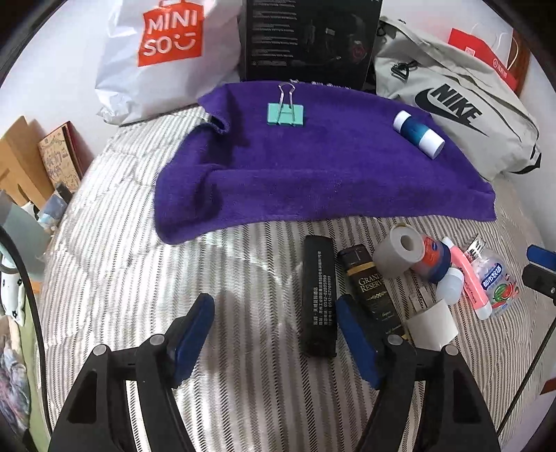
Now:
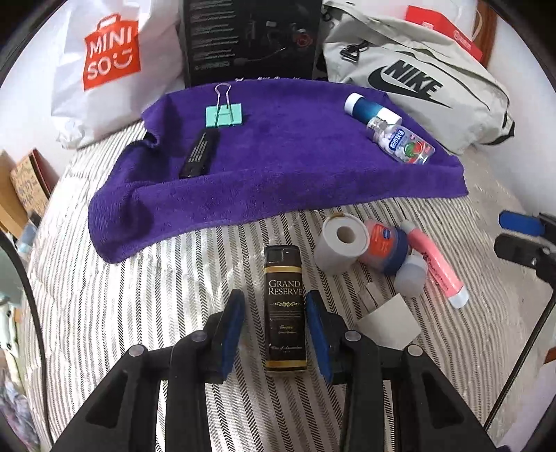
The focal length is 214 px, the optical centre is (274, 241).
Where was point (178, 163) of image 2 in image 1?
[243, 153]
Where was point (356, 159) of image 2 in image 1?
[406, 174]
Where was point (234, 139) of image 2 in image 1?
[295, 139]
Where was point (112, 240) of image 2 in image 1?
[178, 219]
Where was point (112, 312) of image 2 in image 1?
[166, 294]
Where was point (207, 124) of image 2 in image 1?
[269, 120]
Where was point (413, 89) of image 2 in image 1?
[455, 113]
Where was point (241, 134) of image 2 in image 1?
[302, 135]
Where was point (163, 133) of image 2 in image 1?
[230, 121]
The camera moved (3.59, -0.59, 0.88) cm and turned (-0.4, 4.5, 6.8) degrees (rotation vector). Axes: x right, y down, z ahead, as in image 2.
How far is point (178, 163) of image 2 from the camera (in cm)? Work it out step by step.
In image 1: (243, 153)
Lens distortion: too large to triangulate
Depth ≈ 17.7 cm
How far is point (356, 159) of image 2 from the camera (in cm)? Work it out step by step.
In image 1: (406, 174)
Lens distortion: too large to triangulate
Depth ≈ 19.4 cm
